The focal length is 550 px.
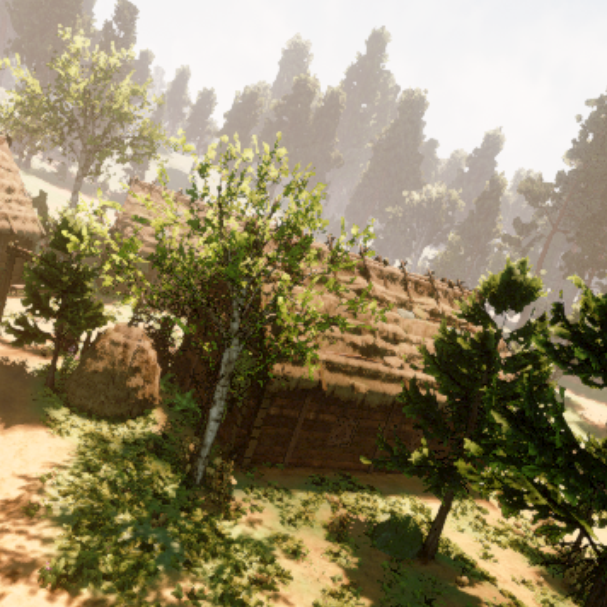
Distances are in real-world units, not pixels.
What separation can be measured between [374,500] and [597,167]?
71.6 meters

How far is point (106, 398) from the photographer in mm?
18951

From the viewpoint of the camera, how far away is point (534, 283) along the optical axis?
14.9 metres

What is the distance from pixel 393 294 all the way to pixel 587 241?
58.7 meters

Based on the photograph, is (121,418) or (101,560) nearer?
(101,560)

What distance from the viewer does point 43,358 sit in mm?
21849

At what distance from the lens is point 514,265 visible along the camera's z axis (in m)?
14.7

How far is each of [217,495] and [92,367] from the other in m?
7.07

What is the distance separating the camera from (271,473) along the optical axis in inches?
731

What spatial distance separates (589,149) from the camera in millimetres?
75366

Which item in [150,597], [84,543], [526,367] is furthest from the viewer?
[526,367]

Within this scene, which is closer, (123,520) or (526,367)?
(123,520)

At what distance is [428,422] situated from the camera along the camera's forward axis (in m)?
15.5

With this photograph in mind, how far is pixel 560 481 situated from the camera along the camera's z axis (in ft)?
29.5

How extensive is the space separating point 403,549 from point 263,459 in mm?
5740

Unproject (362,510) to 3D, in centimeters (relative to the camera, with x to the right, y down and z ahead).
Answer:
(191, 686, 1761)

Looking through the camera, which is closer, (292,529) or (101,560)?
(101,560)

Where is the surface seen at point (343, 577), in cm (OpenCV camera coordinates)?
(104, 722, 1395)

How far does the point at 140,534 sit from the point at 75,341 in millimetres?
12100

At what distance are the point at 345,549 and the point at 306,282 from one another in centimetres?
966

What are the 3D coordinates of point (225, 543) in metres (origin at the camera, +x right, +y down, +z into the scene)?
(-2.06, 6.37, 14.01)

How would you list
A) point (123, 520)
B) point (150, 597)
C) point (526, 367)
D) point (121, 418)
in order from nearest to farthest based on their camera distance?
point (150, 597), point (123, 520), point (526, 367), point (121, 418)

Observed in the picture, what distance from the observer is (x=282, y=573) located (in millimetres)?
13326
